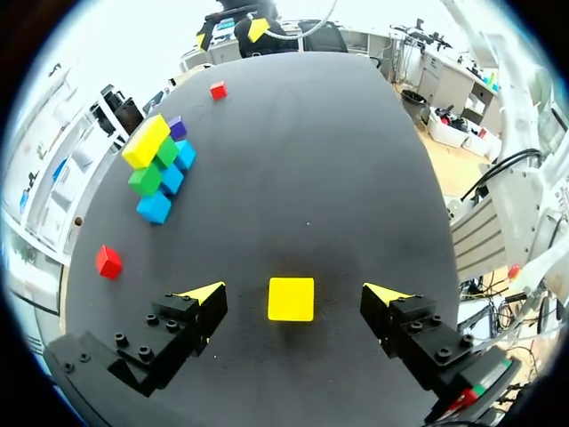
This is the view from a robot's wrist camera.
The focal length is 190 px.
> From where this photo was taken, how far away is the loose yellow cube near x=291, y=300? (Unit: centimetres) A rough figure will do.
12 centimetres
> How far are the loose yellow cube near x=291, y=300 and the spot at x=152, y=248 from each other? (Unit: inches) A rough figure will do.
7 inches
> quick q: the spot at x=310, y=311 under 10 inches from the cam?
yes
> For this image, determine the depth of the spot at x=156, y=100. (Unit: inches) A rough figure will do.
56 inches
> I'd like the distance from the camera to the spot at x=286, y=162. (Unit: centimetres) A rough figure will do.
21 centimetres
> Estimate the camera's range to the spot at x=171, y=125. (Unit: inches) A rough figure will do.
10 inches
